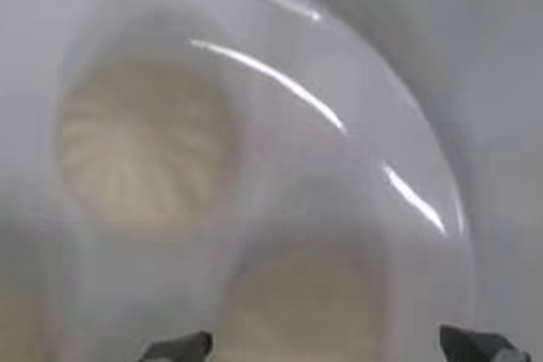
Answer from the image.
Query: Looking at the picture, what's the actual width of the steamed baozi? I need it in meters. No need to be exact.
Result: approximately 0.08m
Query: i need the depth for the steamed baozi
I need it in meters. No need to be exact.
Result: approximately 0.27m
